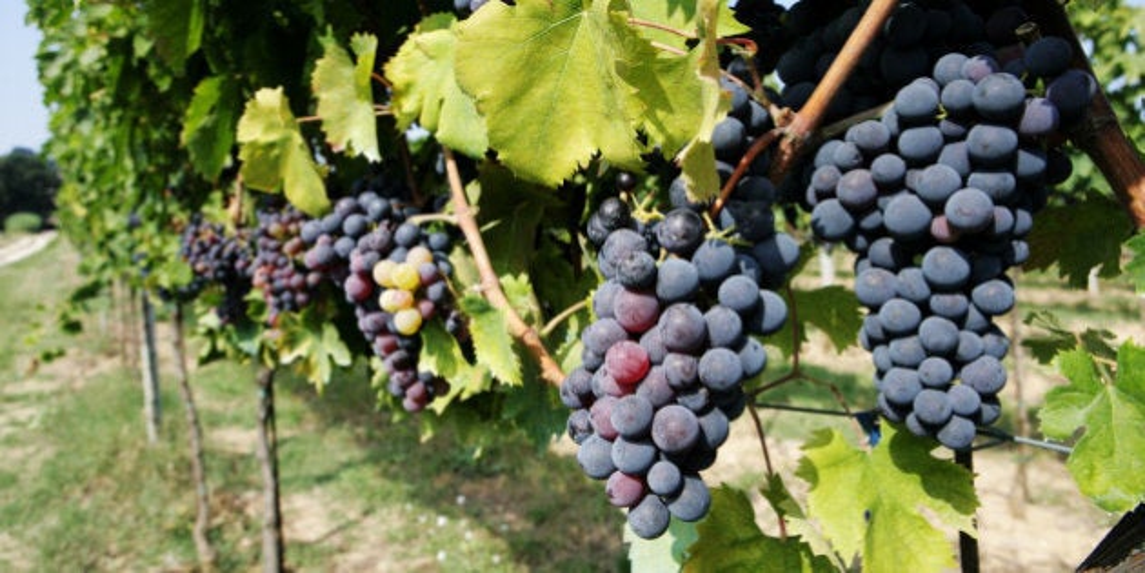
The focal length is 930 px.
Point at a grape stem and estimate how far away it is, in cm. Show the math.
Position in the image: (491, 275)
Opposite edges: (442, 146), (553, 384)
Span in pixels = √((553 − 442)² + (384 − 146)²) = 263 px
Physical span ≈ 18.9 cm
Depth = focal length × physical span / span in pixels = 930 × 18.9 / 263 = 66.8 cm
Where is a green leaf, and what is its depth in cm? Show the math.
Position in the image: (435, 88)
Opposite edges: (413, 33), (469, 155)
Span in pixels = √((469 − 413)² + (155 − 33)²) = 134 px
Physical span ≈ 9.4 cm
Depth = focal length × physical span / span in pixels = 930 × 9.4 / 134 = 65.2 cm
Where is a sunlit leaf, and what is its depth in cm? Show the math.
Position in the image: (348, 95)
Opposite edges: (331, 35), (357, 153)
Span in pixels = √((357 − 331)² + (153 − 35)²) = 121 px
Physical span ≈ 9.6 cm
Depth = focal length × physical span / span in pixels = 930 × 9.6 / 121 = 73.8 cm
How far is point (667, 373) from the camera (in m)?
0.479
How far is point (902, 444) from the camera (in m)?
0.555
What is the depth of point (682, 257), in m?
0.486
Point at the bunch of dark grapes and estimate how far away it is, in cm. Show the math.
Position in the image: (945, 224)
Opposite edges: (906, 424), (985, 57)
Span in pixels = √((985 − 906)² + (424 − 57)²) = 375 px
Physical span ≈ 20.0 cm
Depth = focal length × physical span / span in pixels = 930 × 20.0 / 375 = 49.6 cm
